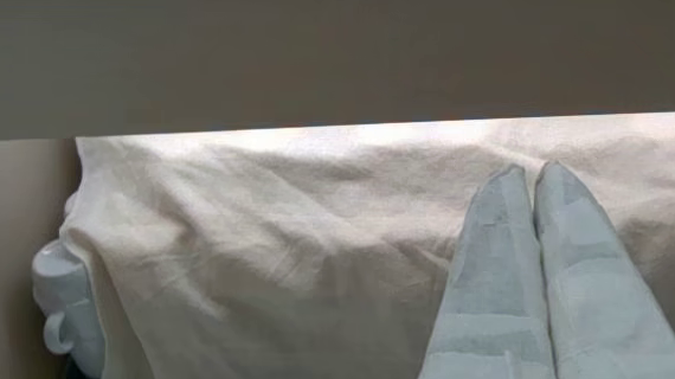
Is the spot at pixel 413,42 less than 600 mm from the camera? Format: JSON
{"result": true}
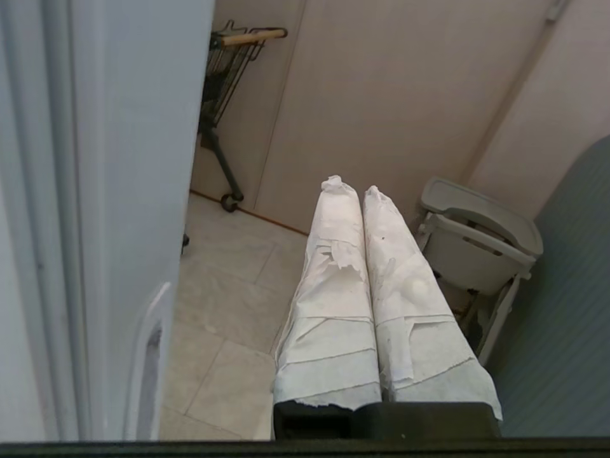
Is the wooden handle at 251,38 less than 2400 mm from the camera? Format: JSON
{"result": true}
